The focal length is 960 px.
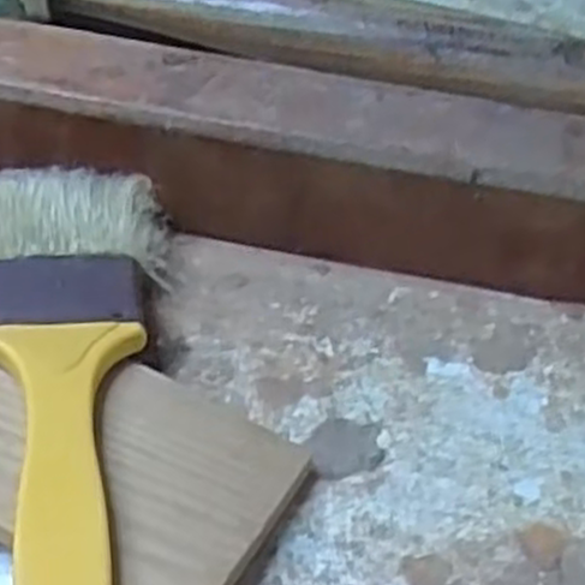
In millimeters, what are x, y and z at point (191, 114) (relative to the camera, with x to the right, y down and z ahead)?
(-29, -51, 275)

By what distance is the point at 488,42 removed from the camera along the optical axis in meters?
0.34

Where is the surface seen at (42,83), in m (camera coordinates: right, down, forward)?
(-0.072, -0.060, 0.278)

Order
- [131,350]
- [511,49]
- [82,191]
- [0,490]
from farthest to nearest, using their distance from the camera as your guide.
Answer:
[511,49] → [82,191] → [131,350] → [0,490]

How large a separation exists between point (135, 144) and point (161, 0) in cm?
9.6

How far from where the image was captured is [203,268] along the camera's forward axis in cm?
29.9

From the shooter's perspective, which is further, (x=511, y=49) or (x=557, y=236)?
(x=511, y=49)

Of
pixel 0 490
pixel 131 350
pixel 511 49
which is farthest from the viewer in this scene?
pixel 511 49

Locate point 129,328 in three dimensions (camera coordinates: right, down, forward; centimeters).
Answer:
(-4.4, 1.0, 25.9)

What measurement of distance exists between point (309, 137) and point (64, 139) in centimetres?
7.2

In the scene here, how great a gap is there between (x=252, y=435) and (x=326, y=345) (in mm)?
46

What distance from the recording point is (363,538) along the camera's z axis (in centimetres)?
24.7

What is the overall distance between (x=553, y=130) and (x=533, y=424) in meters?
0.09

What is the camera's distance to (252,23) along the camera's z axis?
34.8cm

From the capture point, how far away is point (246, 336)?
285 mm

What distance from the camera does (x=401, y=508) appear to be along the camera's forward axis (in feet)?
0.83

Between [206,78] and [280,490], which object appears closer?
[280,490]

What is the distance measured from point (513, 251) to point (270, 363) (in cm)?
8.0

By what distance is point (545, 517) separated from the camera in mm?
255

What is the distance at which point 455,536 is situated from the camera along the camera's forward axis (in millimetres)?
249

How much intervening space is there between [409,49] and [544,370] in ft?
0.42

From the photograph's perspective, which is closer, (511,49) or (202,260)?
(202,260)

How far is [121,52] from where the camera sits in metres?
0.29
